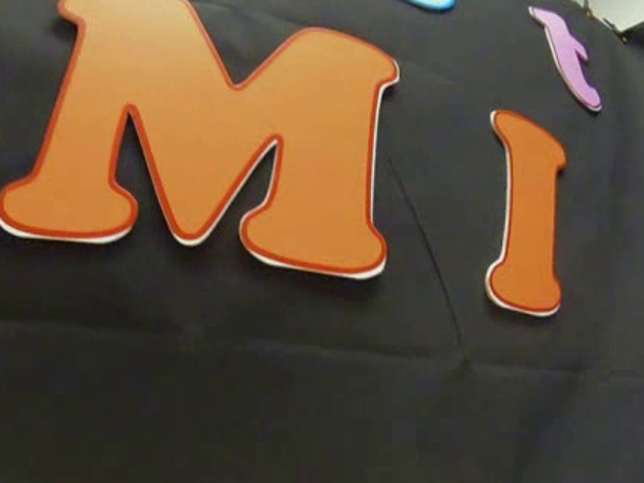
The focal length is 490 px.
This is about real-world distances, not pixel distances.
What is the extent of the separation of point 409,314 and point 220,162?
11.33 inches

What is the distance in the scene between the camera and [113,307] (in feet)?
1.307

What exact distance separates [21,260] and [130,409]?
187mm

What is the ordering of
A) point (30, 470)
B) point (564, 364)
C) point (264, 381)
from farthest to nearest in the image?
point (564, 364) → point (264, 381) → point (30, 470)

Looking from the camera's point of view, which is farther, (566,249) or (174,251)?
(566,249)

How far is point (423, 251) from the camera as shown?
22.78 inches

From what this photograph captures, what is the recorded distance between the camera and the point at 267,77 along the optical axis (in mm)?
498

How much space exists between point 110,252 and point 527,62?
2.612 feet

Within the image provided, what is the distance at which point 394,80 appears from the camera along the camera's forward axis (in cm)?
58.9

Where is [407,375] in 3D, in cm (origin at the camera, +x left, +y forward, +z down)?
(-10.7, 55.3, 17.5)

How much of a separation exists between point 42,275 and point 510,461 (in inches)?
27.77

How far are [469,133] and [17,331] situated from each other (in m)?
0.616

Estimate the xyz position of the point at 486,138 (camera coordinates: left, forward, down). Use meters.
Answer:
(-0.241, 0.671, -0.182)

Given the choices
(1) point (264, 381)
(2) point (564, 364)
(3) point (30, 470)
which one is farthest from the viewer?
(2) point (564, 364)

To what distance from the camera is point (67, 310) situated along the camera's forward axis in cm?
37.7

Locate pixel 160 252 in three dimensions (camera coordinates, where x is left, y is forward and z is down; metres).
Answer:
(0.146, 0.425, 0.008)

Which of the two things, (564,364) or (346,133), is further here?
(564,364)

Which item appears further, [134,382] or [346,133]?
[346,133]

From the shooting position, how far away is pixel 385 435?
529mm

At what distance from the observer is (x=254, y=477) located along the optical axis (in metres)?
0.448

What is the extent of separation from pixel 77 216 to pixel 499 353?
1.861 feet

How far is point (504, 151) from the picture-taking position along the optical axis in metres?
0.689

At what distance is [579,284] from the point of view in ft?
2.516
